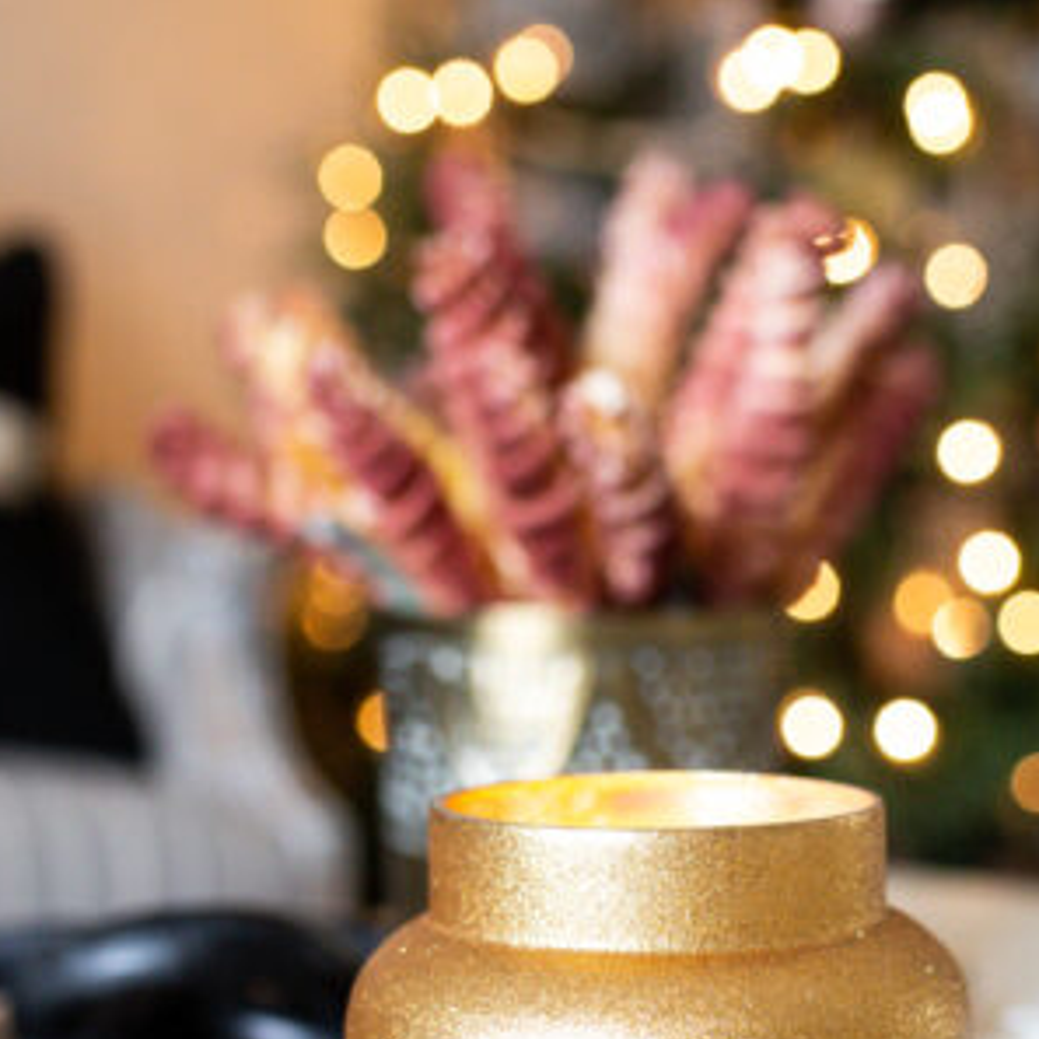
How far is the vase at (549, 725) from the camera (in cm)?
77.8
